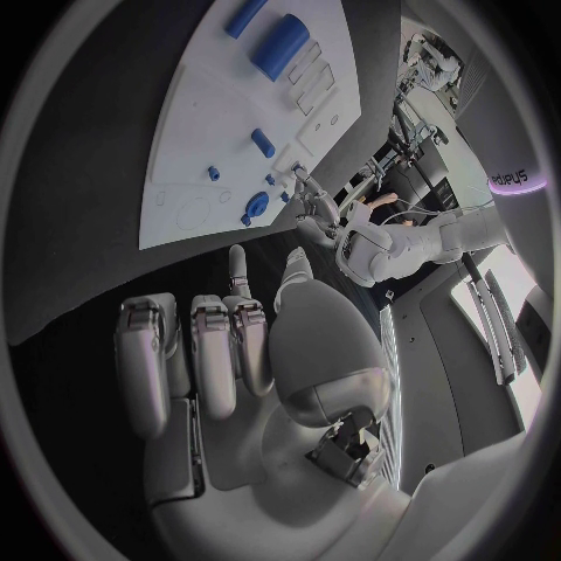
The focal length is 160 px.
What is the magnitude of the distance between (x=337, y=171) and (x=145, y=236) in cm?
60.8

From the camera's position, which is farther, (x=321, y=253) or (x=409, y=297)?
(x=409, y=297)

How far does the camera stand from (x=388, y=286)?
8.806 ft

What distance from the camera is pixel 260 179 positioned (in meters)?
0.29

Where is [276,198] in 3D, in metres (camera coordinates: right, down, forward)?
(0.000, -0.173, 0.394)

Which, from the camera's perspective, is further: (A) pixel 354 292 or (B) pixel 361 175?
(A) pixel 354 292

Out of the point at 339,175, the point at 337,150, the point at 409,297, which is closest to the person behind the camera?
the point at 337,150

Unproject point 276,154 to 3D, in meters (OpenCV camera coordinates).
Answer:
(0.000, -0.186, 0.256)

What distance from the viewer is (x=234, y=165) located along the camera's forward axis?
204mm

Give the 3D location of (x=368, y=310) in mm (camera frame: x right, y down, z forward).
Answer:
(1575, 412, 2403)

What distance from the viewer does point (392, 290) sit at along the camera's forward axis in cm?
266.9

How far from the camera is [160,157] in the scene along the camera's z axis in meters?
0.12

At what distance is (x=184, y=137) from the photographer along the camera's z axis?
12.0 centimetres

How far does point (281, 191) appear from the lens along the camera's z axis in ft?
1.25

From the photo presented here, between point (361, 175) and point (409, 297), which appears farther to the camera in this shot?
point (409, 297)

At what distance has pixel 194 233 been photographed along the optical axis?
273mm

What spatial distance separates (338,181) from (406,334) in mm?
2453

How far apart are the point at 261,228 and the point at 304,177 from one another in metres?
0.22

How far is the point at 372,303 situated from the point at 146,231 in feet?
10.62

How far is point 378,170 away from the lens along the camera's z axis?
1166mm

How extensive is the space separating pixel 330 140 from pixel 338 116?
6.5 centimetres

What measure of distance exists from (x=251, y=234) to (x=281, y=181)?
0.18m

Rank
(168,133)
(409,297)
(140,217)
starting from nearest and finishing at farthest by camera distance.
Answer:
(168,133)
(140,217)
(409,297)
